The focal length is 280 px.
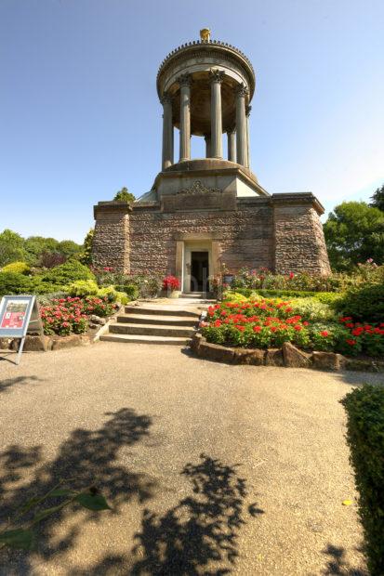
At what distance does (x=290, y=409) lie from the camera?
375 cm

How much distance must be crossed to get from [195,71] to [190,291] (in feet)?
45.9

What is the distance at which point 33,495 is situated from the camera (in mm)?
2166

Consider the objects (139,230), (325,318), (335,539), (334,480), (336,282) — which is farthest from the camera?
(139,230)

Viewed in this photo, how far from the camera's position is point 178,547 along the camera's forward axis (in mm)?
1838

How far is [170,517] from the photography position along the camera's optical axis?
6.75 feet

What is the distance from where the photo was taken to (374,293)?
7.07 metres

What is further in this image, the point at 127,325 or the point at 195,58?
the point at 195,58

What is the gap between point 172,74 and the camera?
18438 millimetres

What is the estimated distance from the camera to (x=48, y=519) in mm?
2039

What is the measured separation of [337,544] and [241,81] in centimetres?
2278

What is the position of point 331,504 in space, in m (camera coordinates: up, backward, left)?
(-1.71, -2.19, -1.10)

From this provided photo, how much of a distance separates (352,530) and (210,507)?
1021mm

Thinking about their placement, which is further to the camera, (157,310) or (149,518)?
(157,310)

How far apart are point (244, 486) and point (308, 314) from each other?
570cm

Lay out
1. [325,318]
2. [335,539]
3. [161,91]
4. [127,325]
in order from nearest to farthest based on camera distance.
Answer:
[335,539] < [325,318] < [127,325] < [161,91]

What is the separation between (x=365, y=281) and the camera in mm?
11266

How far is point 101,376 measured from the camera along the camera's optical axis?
488 centimetres

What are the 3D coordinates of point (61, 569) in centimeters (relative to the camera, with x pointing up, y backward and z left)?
(-174, -172, 80)

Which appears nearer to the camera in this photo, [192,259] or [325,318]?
[325,318]

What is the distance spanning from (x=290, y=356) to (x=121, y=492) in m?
4.19

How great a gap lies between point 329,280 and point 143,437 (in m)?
11.4

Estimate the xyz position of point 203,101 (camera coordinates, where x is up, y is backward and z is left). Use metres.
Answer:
(14.05, -21.02, -0.84)
